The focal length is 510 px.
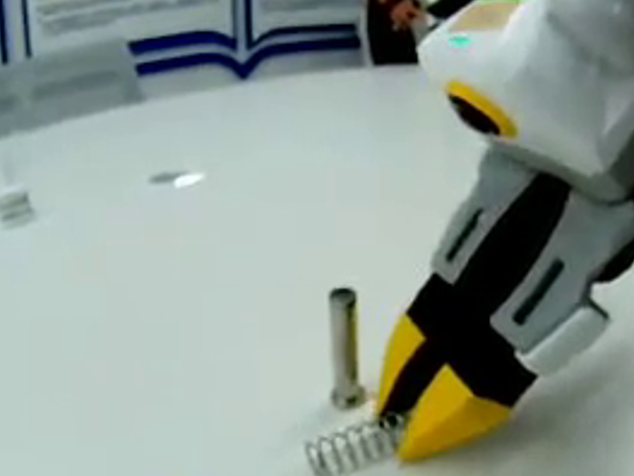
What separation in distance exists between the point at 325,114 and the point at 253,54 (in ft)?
5.63

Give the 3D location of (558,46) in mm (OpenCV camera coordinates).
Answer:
(65, -54, 122)

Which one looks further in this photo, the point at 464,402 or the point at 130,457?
the point at 130,457

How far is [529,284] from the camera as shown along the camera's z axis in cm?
16.6

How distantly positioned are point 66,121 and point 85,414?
0.90m

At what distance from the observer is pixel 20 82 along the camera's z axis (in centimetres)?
93.1

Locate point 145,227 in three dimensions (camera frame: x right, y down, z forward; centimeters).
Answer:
(-15.1, -1.0, 42.9)

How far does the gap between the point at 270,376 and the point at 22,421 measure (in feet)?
0.45

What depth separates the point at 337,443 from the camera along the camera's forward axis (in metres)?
0.20

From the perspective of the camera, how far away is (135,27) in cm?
198.3

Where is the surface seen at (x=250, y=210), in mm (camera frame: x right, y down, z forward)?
(-58, -24, 446)

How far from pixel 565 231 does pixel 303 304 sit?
0.18 m

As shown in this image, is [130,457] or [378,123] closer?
[130,457]

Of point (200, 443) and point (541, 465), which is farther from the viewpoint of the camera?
point (200, 443)

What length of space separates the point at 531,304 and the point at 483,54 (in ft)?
0.28

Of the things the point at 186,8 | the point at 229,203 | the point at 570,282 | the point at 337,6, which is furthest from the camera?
the point at 337,6

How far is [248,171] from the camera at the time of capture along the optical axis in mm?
547

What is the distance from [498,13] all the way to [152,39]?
7.270 feet

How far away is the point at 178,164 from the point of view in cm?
59.0

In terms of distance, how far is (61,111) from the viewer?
3.291 ft

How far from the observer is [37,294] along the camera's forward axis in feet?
1.10

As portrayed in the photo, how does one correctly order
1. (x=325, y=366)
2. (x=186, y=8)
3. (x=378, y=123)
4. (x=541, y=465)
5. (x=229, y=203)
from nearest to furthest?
(x=541, y=465), (x=325, y=366), (x=229, y=203), (x=378, y=123), (x=186, y=8)

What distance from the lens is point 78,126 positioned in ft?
2.95
